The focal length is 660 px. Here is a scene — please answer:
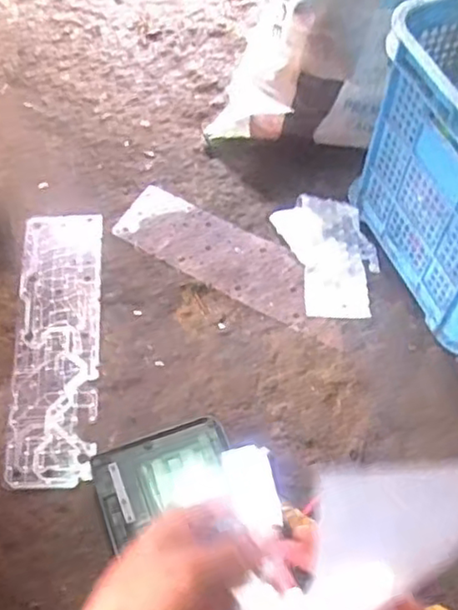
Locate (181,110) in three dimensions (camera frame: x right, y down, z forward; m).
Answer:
(-0.080, -0.325, 1.123)

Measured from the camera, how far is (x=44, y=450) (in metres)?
0.79

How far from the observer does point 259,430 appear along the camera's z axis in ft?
2.75

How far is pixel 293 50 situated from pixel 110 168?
0.32m

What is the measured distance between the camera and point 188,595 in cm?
36.6

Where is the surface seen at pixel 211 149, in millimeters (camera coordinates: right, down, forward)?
(-29, -251, 1083)

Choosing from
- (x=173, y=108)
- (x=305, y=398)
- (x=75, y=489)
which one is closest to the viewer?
(x=75, y=489)

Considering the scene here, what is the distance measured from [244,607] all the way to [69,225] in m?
0.71

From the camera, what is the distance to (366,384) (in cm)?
88.3

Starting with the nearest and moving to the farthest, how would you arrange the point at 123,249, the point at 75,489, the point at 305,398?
the point at 75,489, the point at 305,398, the point at 123,249

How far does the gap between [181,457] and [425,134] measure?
19.07 inches

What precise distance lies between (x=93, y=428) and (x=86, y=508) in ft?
0.33

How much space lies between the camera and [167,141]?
1.08 metres

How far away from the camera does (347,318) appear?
3.081 feet

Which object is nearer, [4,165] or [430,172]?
[430,172]

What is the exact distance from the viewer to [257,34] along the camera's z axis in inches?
41.92

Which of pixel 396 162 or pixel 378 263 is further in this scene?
pixel 378 263

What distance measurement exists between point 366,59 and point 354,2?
0.247 feet

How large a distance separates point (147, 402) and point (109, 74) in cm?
60.5

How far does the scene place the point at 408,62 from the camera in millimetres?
776

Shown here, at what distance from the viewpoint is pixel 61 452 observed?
79.6 cm

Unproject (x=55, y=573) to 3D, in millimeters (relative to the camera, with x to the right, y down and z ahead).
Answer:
(-200, 310, 731)

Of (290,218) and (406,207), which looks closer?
(406,207)
